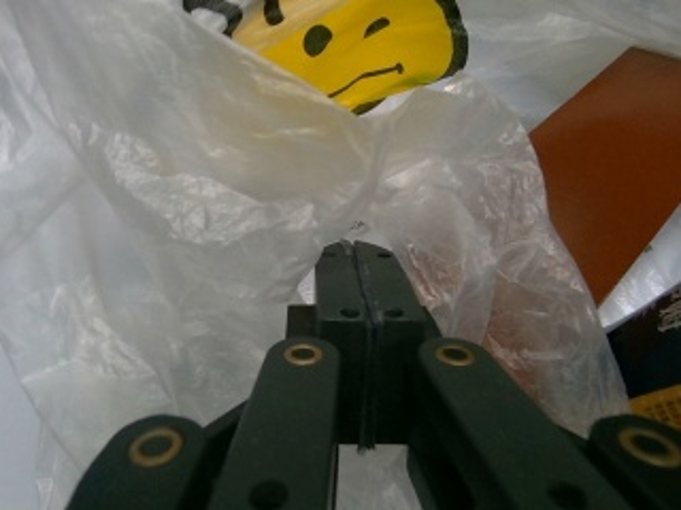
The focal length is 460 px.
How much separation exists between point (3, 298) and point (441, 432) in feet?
0.538

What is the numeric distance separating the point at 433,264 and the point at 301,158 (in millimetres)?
51

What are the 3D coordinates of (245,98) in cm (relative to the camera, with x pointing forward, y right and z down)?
(14.0, -2.9, -4.8)

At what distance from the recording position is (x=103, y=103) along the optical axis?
0.136 metres

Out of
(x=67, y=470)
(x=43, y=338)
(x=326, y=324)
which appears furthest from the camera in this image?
(x=43, y=338)

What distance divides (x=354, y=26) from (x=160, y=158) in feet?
0.301

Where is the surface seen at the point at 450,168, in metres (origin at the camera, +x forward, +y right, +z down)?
(0.148, 0.034, -0.027)

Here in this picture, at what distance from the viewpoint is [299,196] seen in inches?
5.48

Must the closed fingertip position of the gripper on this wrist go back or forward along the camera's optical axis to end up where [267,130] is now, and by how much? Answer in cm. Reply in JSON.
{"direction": "forward", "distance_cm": 2.7}

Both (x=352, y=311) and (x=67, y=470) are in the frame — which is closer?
(x=352, y=311)

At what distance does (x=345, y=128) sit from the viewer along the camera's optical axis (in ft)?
0.467

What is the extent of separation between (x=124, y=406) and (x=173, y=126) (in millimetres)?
84

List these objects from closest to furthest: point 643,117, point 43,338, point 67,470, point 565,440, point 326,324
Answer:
point 565,440, point 326,324, point 67,470, point 43,338, point 643,117

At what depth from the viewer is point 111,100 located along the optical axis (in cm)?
13.6

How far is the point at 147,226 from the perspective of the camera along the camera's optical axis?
13.4cm

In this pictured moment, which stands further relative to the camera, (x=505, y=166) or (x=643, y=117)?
(x=643, y=117)

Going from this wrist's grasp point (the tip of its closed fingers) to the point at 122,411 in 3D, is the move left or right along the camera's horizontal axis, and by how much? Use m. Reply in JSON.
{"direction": "left", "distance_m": 0.059}

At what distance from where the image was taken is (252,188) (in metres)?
0.142

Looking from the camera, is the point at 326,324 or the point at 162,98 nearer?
the point at 326,324

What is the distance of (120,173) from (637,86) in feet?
0.637

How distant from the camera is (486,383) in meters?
0.066

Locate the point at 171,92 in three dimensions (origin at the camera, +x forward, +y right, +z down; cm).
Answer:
(13.7, -5.2, -5.0)

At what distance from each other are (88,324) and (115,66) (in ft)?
0.260

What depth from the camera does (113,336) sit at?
0.134 m

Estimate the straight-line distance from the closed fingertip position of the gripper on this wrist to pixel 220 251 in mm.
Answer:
40

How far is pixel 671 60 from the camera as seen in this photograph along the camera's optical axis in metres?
0.190

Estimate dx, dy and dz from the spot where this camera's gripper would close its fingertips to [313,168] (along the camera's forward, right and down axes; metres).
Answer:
(0.027, -0.009, -0.034)
